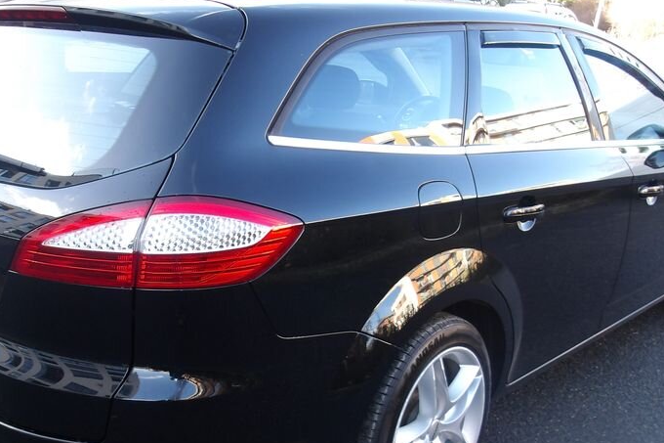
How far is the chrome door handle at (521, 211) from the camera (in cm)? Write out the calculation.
Opposite edges: (503, 215), (544, 211)
Real size ~ 12.0 cm
Apparent size = sqrt((544 - 503)**2 + (215 - 211)**2) = 41 px
Focal length ~ 780 px
Distance = focal length * real size / apparent size = 780 * 12.0 / 41 = 228.3 cm
